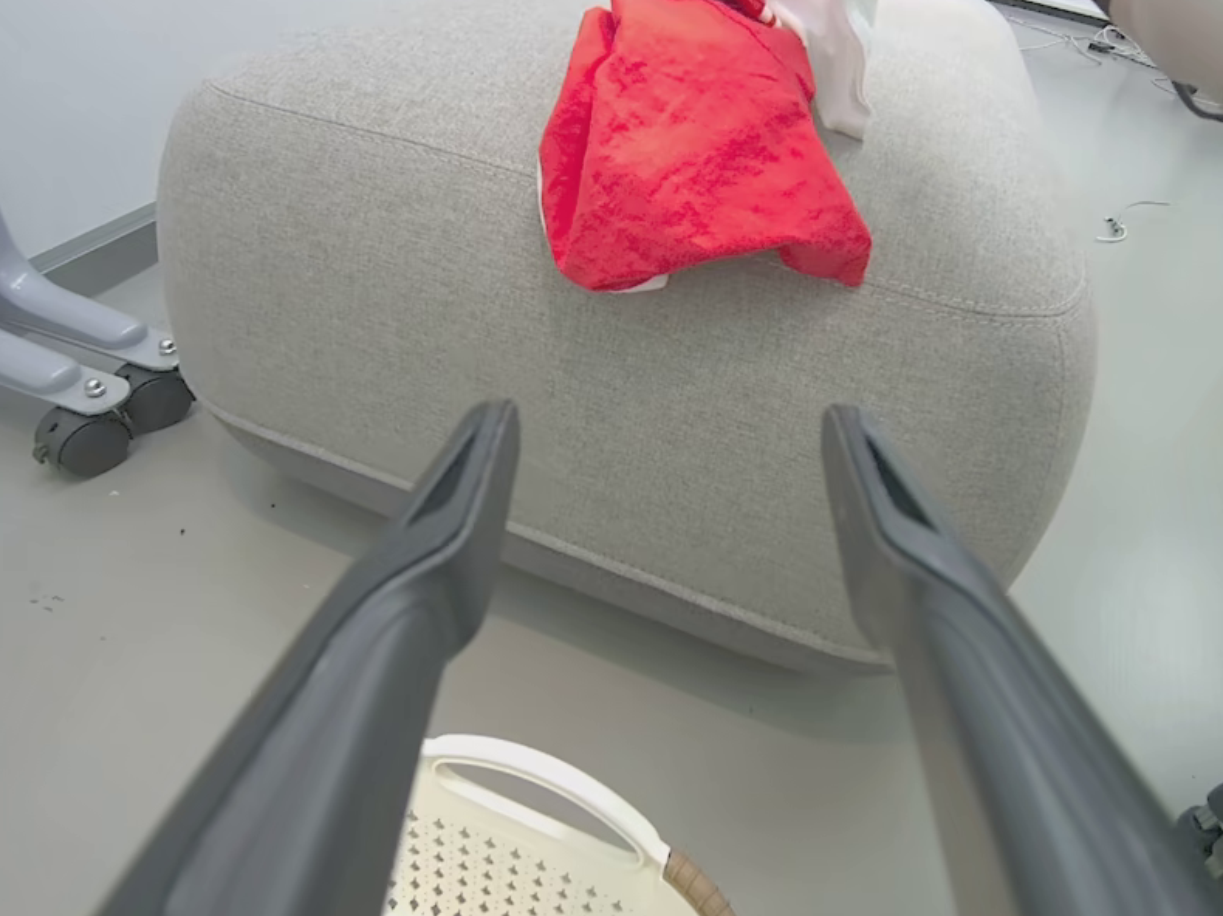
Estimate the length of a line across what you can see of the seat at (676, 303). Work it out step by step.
Real span: about 52.6 cm
Opposite edges: (159, 254), (1096, 344)
Span in pixels = sqrt((1096 - 159)^2 + (344 - 254)^2) = 941 px
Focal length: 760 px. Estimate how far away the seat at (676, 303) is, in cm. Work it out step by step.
Distance = focal length * real span / span in pixels = 760 * 52.6 / 941 = 42.5 cm
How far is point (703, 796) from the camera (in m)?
0.479
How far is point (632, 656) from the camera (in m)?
0.549
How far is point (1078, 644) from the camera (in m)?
0.622
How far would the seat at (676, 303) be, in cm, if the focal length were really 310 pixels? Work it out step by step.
Distance = focal length * real span / span in pixels = 310 * 52.6 / 941 = 17.3 cm
